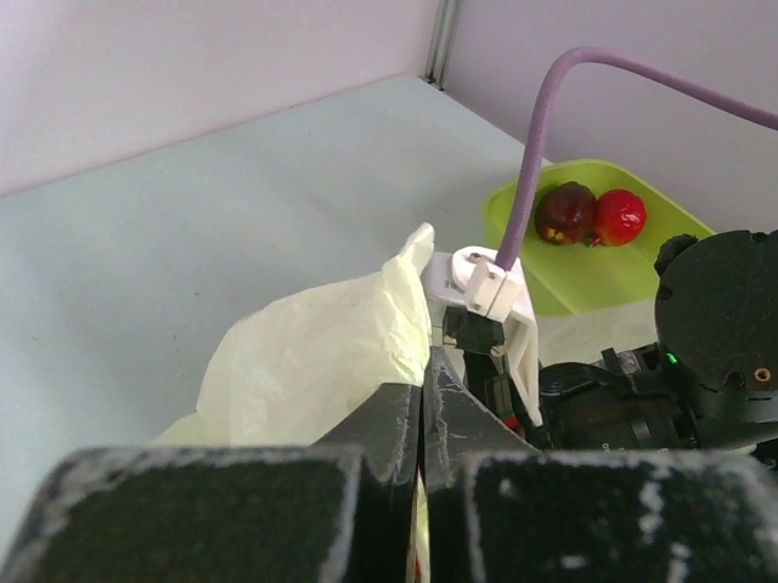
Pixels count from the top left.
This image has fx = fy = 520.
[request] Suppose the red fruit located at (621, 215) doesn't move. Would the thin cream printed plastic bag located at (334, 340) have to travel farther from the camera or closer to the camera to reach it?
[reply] farther
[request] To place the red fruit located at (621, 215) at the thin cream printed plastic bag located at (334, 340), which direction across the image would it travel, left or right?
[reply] left
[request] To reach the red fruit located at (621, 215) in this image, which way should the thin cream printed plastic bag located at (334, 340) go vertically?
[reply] up
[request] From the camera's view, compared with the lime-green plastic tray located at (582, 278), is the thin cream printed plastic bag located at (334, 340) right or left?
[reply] left
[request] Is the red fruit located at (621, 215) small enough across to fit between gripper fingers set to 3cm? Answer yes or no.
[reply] no
